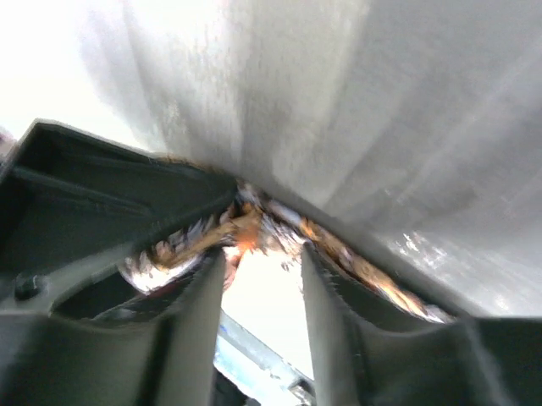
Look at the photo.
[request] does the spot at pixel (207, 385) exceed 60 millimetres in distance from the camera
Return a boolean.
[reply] True
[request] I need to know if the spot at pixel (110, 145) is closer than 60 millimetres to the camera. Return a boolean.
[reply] False
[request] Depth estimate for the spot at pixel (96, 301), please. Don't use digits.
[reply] One hundred fifty millimetres
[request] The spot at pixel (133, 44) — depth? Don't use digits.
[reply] One hundred twenty-nine millimetres
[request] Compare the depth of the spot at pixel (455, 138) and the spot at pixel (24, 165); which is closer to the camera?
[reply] The spot at pixel (455, 138)
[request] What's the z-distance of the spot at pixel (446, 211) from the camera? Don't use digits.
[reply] Ninety-four millimetres
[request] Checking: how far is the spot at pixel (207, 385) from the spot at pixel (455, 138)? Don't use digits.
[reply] Ninety-eight millimetres
